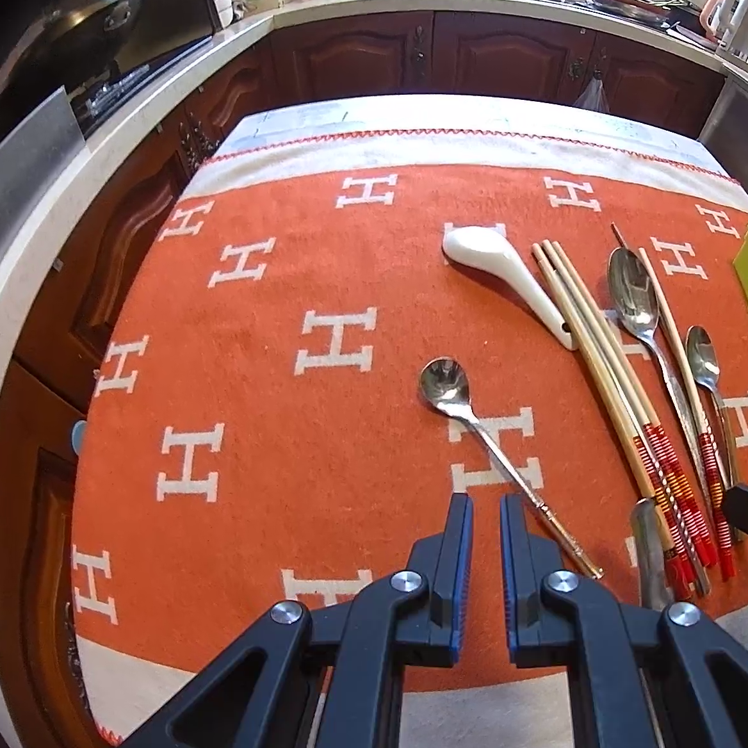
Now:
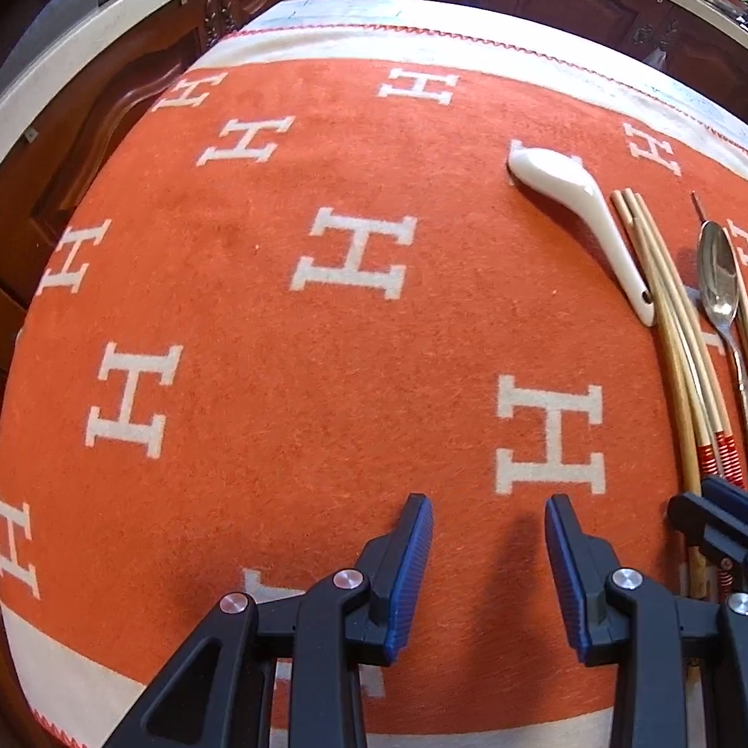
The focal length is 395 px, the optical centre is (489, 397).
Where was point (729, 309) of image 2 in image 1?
[650, 318]
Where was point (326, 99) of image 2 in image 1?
[297, 218]
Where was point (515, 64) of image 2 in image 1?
[445, 147]
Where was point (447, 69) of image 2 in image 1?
[389, 169]
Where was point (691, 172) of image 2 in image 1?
[612, 204]
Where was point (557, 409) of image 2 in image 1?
[495, 430]
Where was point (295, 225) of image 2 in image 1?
[291, 327]
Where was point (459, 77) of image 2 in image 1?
[399, 174]
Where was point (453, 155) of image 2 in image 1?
[398, 249]
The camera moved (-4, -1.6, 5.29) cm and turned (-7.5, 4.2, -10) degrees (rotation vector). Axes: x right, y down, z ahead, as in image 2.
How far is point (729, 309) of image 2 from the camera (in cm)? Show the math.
In image 1: (650, 318)
Lens distortion: too large to triangulate
Depth by eye ≈ 19.3 cm
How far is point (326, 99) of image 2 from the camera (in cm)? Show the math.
In image 1: (297, 218)
Lens distortion: too large to triangulate
Depth by eye ≈ 17.5 cm
